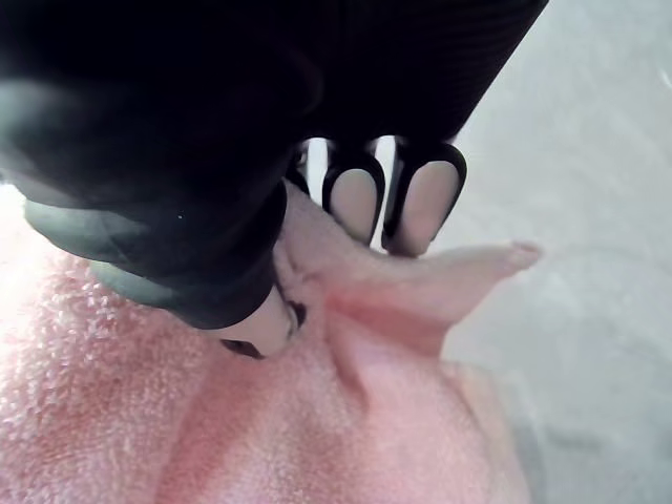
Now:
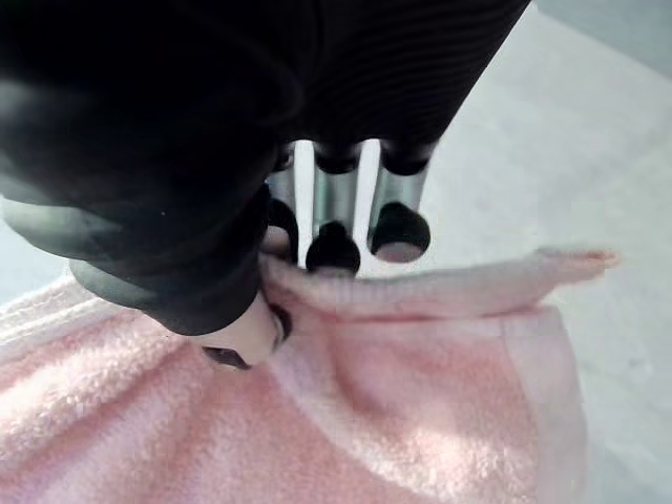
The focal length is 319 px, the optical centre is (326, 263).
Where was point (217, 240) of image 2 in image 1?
on the gripper
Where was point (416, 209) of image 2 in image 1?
moved
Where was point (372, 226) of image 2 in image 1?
on the gripper
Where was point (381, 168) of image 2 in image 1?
on the gripper
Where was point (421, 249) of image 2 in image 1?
moved
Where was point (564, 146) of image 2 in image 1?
out of view
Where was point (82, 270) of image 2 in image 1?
on the gripper
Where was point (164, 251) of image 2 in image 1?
on the gripper
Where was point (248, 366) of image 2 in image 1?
on the gripper
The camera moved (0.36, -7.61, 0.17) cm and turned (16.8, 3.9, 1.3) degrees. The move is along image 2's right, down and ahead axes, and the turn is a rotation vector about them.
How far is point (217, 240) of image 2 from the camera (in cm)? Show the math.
Match in image 1: it moves with the camera, so can't triangulate
Estimated depth ≈ 6.6 cm
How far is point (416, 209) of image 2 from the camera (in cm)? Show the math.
Match in image 1: it moved, so can't triangulate
Estimated depth ≈ 13.4 cm
